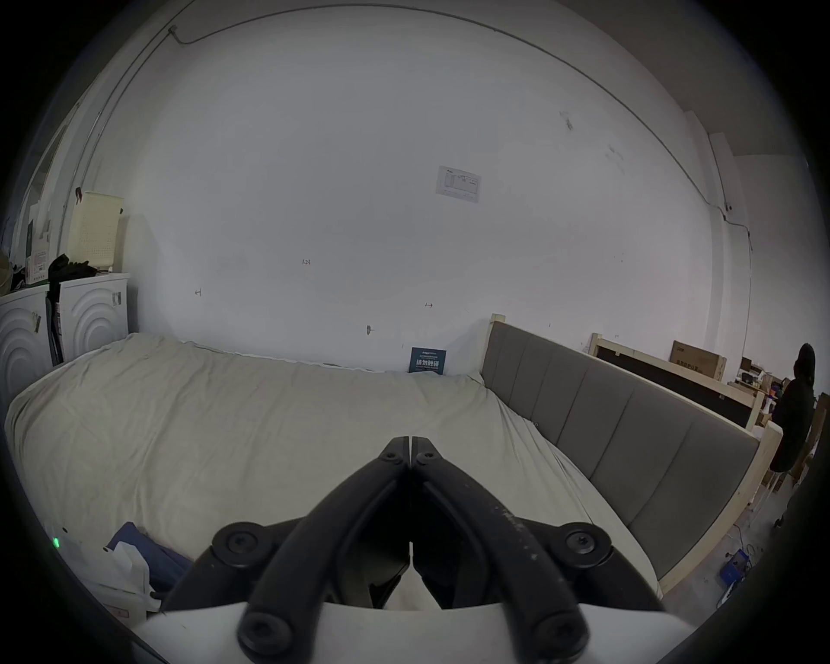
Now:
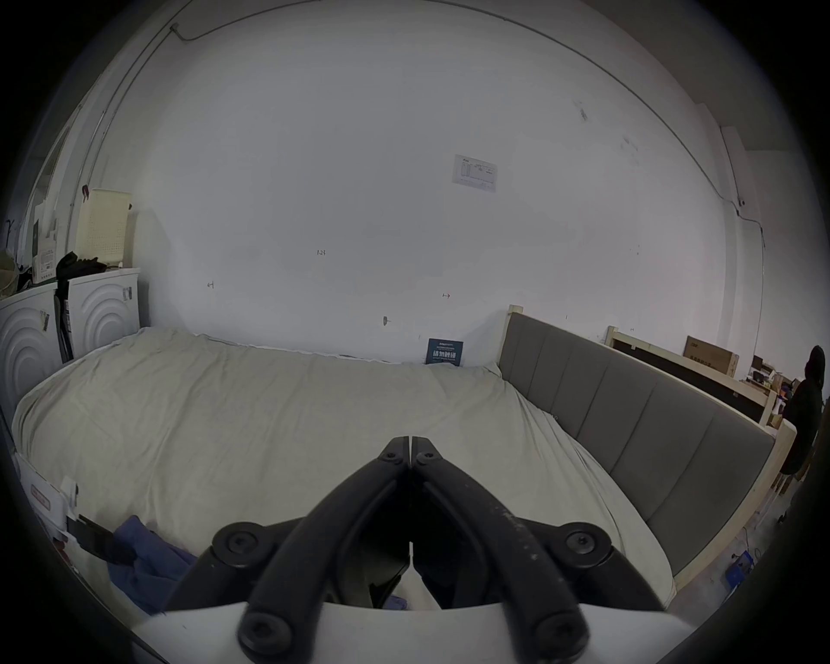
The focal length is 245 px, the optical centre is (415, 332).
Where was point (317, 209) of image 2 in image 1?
[303, 219]
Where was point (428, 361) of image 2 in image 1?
[411, 369]
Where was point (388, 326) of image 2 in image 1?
[371, 335]
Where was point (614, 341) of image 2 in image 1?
[597, 348]
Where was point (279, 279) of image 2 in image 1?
[265, 287]
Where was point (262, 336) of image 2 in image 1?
[247, 344]
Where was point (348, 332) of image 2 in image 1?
[332, 341]
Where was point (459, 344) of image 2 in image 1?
[442, 353]
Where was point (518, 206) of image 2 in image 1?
[501, 216]
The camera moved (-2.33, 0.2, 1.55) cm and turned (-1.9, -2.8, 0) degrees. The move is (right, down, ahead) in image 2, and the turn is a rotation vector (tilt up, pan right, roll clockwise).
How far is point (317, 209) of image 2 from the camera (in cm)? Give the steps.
In image 1: (303, 219)
Lens distortion: too large to triangulate
Estimated depth ≈ 100.1 cm
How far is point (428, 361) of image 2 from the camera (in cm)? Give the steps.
In image 1: (411, 369)
Lens distortion: small
With the camera's turn undone = (411, 369) rotated by (1.9, 2.8, 0) degrees = (423, 361)
Disparity in x = 423 − 428 = -5 px, too small to triangulate
Estimated depth ≈ 123.0 cm
